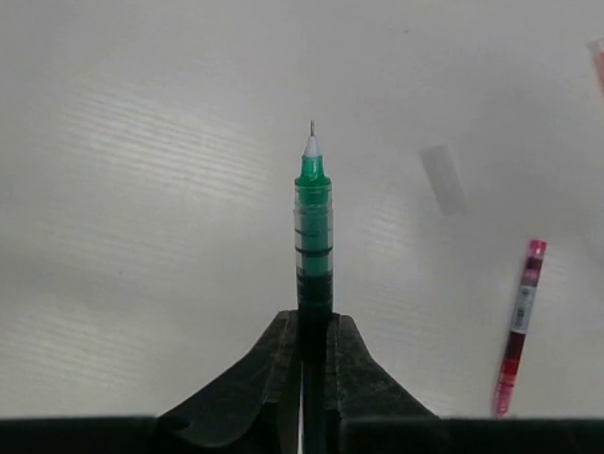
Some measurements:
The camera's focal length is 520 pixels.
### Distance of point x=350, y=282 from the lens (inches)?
11.9 in

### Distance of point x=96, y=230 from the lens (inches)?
11.2 in

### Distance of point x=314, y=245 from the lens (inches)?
5.3 in

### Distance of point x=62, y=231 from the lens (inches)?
11.1 in

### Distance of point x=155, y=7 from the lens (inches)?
11.3 in

